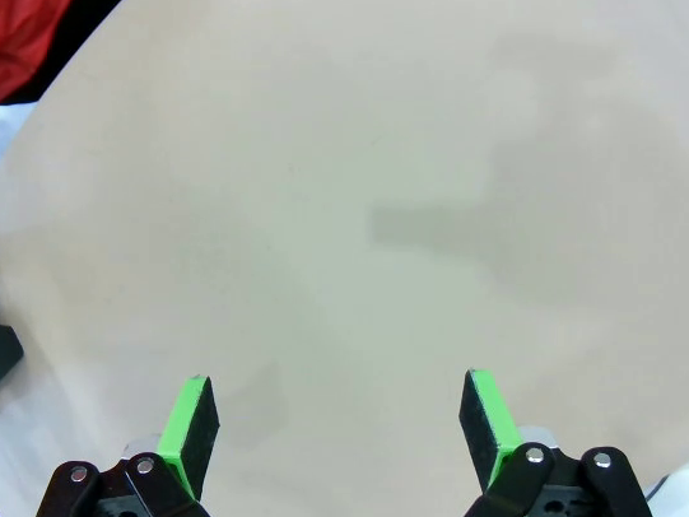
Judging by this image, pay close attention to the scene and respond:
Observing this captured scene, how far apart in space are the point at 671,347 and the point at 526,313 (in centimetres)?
12.1

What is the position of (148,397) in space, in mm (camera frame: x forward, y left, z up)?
(403, 188, -135)

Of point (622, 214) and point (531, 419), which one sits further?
point (531, 419)

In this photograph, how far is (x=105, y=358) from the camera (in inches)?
16.09

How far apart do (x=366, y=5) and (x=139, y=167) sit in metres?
0.22

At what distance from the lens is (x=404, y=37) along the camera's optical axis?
0.925ft

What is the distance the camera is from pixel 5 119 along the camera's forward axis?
5.096 ft

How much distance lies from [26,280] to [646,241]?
57.8 centimetres

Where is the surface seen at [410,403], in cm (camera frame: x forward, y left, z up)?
(33.4, -5.0, -10.9)

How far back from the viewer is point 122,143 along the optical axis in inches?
13.93

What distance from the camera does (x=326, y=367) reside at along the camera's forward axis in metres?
0.35

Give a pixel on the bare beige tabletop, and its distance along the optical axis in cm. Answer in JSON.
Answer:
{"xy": [434, 167], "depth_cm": 29.5}

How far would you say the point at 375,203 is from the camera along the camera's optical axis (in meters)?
0.31

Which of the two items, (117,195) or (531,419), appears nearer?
(531,419)

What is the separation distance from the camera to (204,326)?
367 mm

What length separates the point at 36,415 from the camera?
1.547 ft

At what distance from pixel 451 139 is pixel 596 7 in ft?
0.46

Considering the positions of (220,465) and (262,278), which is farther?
(220,465)
